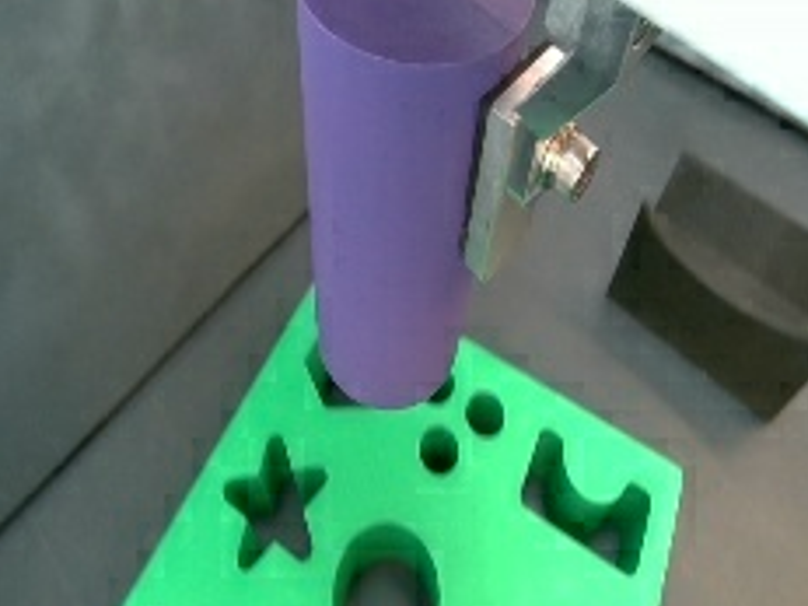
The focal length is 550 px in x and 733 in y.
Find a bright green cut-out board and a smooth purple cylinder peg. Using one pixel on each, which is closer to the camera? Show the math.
Bright green cut-out board: pixel (309, 576), depth ≈ 27.4 cm
Smooth purple cylinder peg: pixel (404, 155), depth ≈ 13.1 cm
Compare the depths: 13.1 < 27.4
Closer: smooth purple cylinder peg
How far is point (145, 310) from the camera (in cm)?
38.0
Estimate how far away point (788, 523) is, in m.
0.33
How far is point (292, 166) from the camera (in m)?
0.44
